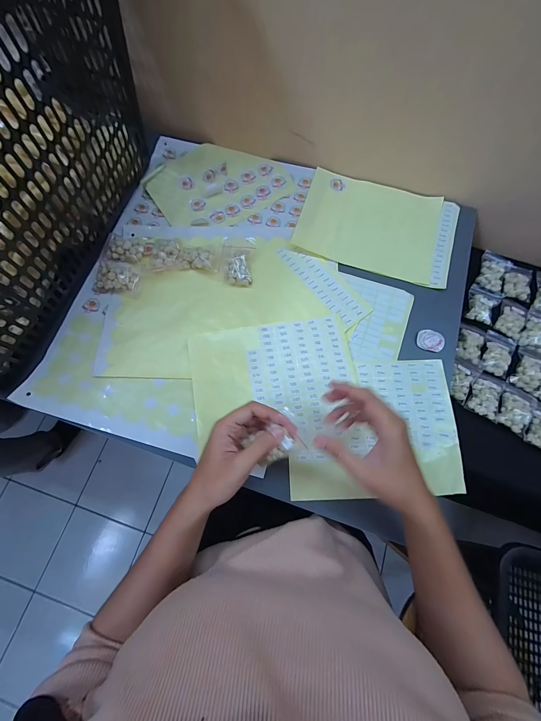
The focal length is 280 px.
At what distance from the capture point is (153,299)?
393mm

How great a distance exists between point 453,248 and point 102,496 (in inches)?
58.45

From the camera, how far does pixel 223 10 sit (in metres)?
0.357

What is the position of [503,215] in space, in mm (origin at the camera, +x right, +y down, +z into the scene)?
(698, -434, 836)

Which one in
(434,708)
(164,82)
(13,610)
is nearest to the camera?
(434,708)

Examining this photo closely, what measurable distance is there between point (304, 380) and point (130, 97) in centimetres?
44.1

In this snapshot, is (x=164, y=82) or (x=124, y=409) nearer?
(x=124, y=409)

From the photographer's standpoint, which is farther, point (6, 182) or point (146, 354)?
point (146, 354)

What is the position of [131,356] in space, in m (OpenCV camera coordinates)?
(-0.183, -0.005, 0.369)

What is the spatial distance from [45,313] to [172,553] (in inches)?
12.88

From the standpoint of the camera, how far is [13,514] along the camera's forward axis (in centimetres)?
112.4

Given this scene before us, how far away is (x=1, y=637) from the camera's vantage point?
3.258 ft

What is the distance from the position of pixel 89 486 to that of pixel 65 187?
1240mm

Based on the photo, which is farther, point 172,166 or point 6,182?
point 172,166

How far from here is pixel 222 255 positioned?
40.1cm

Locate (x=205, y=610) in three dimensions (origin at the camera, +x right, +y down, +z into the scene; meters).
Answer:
(-0.047, 0.179, 0.200)

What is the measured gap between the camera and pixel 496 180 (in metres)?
0.826

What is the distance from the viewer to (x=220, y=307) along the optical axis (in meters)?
0.389

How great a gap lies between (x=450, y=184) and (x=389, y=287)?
26.27 inches

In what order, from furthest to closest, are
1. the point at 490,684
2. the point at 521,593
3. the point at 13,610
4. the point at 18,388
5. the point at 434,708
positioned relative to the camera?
1. the point at 13,610
2. the point at 521,593
3. the point at 18,388
4. the point at 490,684
5. the point at 434,708

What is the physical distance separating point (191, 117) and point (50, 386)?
0.481 m

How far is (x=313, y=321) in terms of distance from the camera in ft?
1.253

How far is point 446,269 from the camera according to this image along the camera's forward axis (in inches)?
16.11
